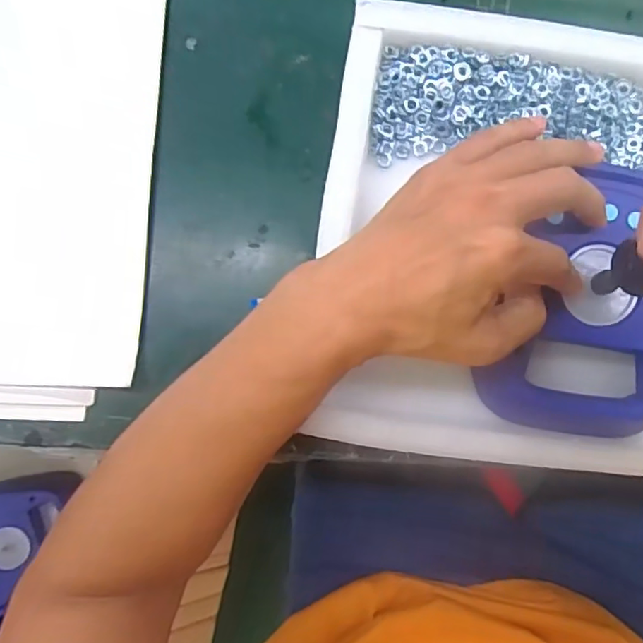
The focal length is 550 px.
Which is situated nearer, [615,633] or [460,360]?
[460,360]

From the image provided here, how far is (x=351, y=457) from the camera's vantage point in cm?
38.8

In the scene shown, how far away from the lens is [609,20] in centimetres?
38.6

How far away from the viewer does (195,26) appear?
0.426m

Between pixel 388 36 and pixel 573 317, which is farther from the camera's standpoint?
pixel 388 36

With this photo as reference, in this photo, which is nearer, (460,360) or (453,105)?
(460,360)

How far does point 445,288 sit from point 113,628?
27.4cm

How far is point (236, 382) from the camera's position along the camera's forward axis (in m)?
0.328

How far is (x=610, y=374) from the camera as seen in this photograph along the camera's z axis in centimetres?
33.6

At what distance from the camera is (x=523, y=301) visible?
0.289m

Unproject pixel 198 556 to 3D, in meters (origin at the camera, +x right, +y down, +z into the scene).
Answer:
(-0.070, 0.148, 0.369)

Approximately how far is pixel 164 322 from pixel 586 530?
1.505 ft

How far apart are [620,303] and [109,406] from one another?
34.5 centimetres

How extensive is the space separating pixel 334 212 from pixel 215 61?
0.153m

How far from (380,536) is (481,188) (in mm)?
372

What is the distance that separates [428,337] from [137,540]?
206 millimetres

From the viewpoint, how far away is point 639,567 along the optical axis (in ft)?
1.635

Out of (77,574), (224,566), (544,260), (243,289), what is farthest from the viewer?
(224,566)

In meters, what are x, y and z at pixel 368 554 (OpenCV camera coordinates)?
(0.051, 0.222, 0.522)

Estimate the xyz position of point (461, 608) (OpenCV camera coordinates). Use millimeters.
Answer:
(119, 237, 433)

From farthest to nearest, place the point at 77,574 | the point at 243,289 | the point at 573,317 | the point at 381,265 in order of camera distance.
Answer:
the point at 243,289 → the point at 77,574 → the point at 573,317 → the point at 381,265

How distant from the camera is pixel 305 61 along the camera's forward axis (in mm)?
421

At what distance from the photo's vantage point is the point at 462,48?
14.27 inches
